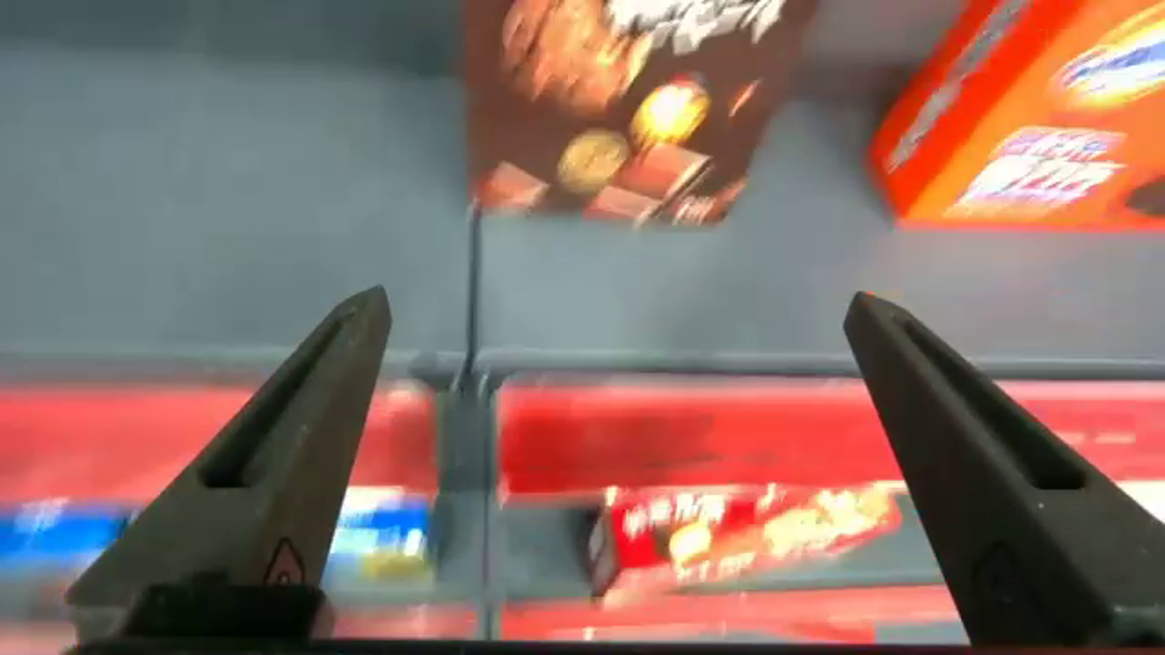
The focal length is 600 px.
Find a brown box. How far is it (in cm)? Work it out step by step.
Pixel: (627, 100)
Edges: (468, 111), (772, 111)
Span in pixels = 772 − 468 = 304 px
Real span ≈ 9.1 cm
Distance from the camera = focal length × real span ÷ span in pixels = 600 × 9.1 ÷ 304 = 18.0 cm
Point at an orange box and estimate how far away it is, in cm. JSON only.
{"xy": [1029, 110], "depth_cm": 19.2}
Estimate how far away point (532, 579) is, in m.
0.532
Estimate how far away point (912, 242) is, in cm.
22.9
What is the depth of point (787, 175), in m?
0.239
